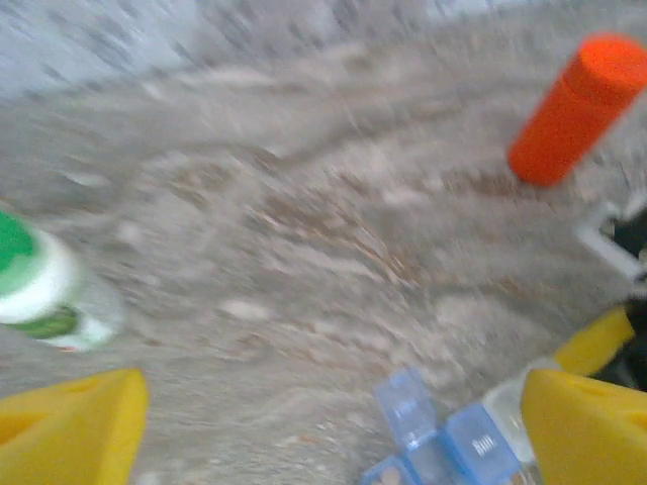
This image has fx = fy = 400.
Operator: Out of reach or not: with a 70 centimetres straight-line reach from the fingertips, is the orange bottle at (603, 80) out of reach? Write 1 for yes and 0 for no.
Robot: 0
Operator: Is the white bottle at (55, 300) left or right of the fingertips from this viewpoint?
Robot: left
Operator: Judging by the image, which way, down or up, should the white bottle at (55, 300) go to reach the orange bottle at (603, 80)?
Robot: up
